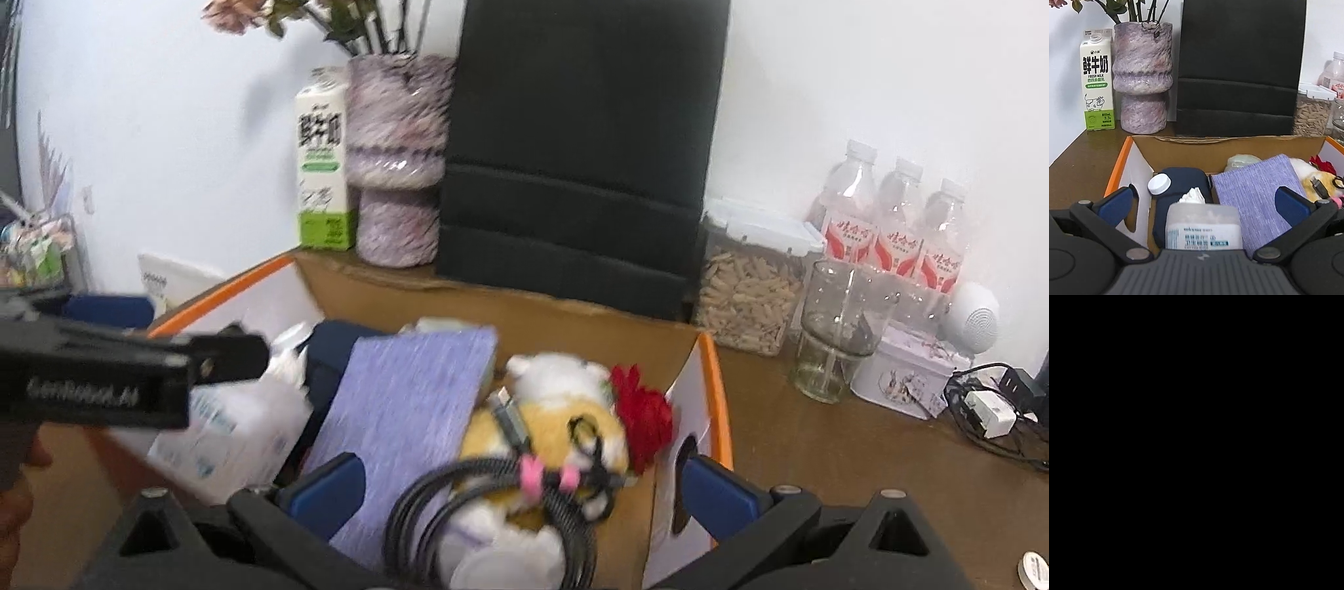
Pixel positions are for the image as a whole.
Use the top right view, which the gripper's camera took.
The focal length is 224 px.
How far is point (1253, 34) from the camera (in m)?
0.41
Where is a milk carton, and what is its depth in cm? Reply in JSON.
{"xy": [1097, 83], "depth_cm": 45.1}
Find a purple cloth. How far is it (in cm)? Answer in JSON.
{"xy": [1260, 196], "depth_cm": 23.9}
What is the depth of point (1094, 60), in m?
0.43
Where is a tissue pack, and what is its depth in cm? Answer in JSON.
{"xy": [1203, 228], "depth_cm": 17.3}
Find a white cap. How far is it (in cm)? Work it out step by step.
Location: (1158, 184)
Endpoints: (1148, 190), (1169, 178)
Size in pixels = √((1169 - 1148)² + (190 - 178)²) = 24 px
Real size ≈ 3.0 cm
Depth = focal length · real size / size in pixels = 224 · 3.0 / 24 = 28.0 cm
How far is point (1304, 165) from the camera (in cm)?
29.8
